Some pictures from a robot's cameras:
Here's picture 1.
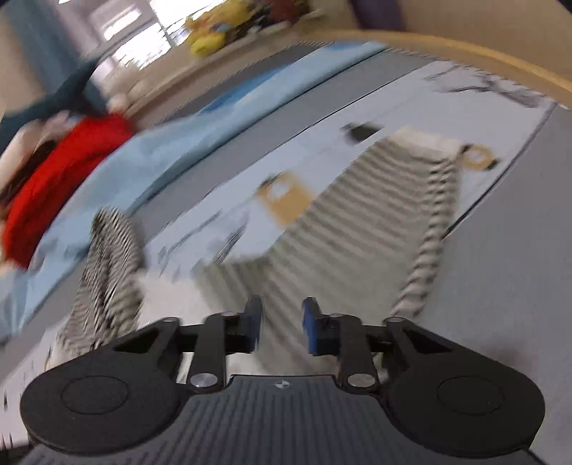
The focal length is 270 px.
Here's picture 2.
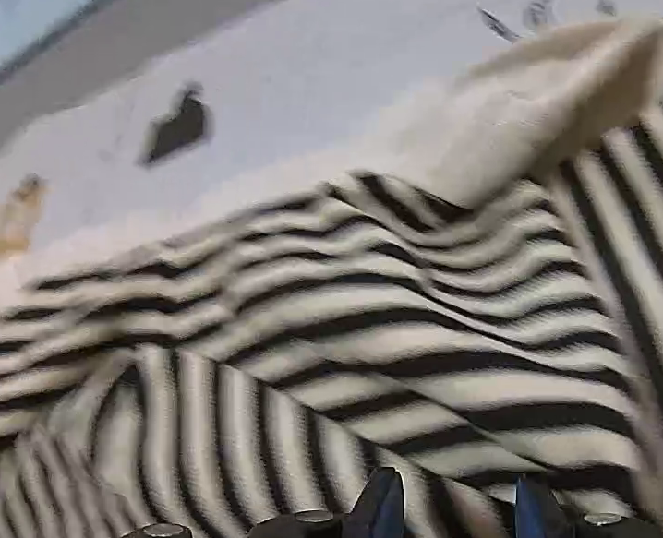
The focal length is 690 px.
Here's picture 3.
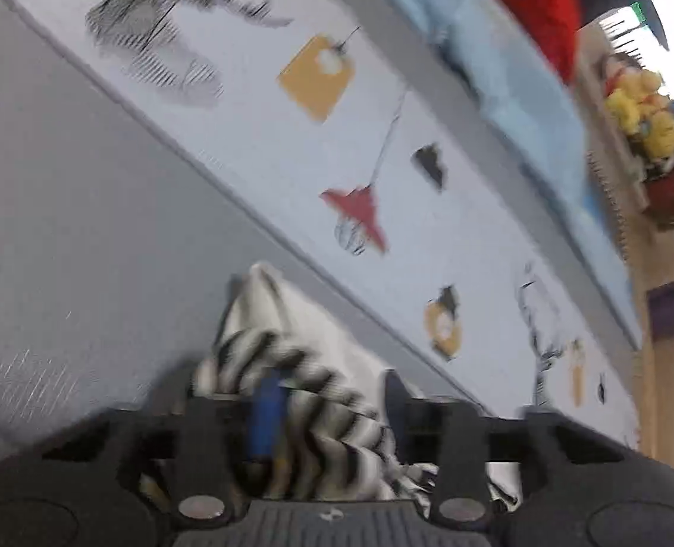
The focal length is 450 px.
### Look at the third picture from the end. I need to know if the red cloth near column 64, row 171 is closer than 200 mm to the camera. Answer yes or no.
no

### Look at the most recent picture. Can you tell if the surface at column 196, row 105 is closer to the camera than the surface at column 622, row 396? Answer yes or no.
yes

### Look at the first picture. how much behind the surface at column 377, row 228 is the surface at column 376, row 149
67 mm

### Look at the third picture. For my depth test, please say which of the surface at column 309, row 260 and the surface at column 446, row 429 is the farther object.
the surface at column 309, row 260

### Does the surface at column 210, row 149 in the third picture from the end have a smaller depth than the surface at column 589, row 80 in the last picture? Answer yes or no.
yes

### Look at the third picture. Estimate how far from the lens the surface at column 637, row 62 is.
1242 mm

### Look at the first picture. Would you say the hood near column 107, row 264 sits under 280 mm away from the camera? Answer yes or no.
no

